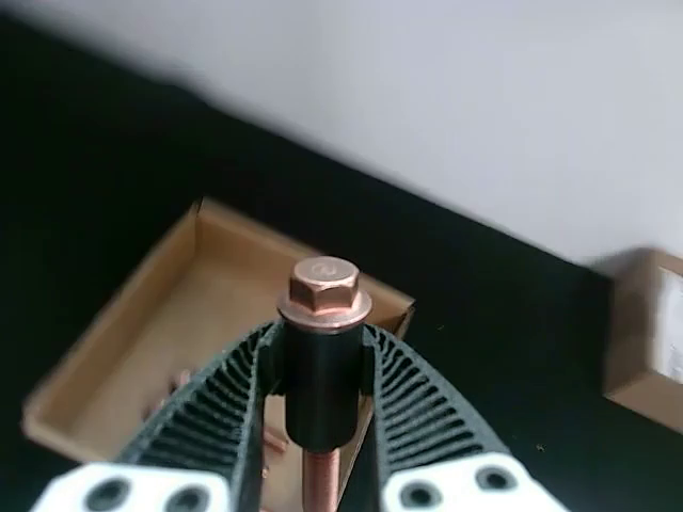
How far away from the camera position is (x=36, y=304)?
314 millimetres

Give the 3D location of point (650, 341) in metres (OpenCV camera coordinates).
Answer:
(0.193, 0.056, 0.314)

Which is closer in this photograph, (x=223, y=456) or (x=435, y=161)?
(x=223, y=456)

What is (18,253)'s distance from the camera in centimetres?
33.4

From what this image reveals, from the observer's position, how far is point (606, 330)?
0.38m

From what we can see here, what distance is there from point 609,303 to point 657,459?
12.1 centimetres

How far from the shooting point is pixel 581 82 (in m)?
0.31

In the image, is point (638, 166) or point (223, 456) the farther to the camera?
point (638, 166)

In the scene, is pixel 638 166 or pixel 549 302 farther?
pixel 549 302

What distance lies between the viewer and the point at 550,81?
0.31 meters

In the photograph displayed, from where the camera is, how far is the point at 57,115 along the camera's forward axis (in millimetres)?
418

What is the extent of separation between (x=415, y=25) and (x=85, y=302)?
28.5 cm

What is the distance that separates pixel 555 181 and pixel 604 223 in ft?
0.17

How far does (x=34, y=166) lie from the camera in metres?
0.38

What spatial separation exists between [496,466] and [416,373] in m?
0.03

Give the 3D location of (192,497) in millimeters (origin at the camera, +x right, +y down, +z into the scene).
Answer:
(-23, 35, 70)

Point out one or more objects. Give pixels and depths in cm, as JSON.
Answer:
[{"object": "black sleeve", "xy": [321, 388], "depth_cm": 11.9}, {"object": "bolt", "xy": [326, 292], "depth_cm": 11.0}]

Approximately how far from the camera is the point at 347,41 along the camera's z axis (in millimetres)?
344
